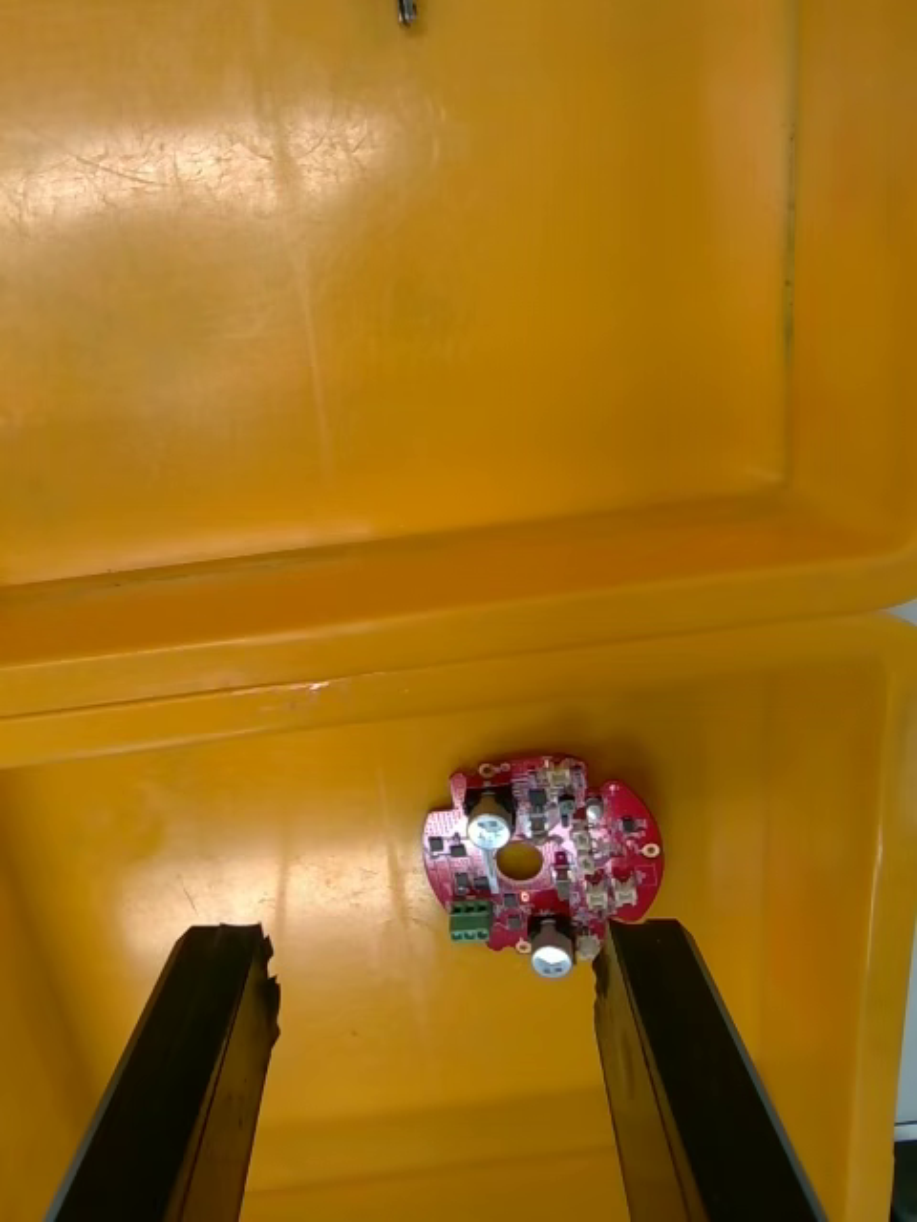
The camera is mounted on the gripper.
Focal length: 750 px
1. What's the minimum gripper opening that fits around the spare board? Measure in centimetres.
9.2
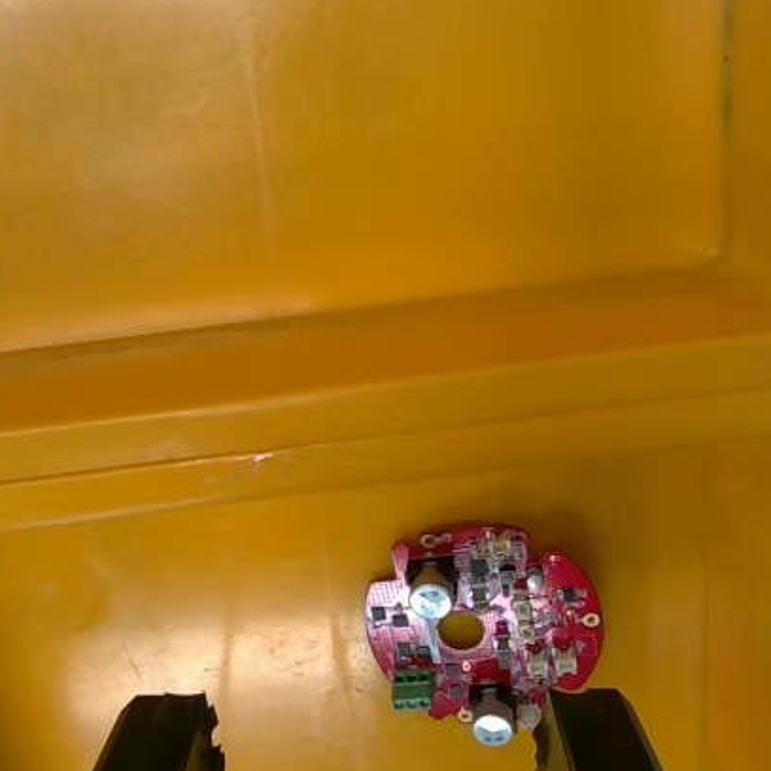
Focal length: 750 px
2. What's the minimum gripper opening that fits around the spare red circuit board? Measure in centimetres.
9.2
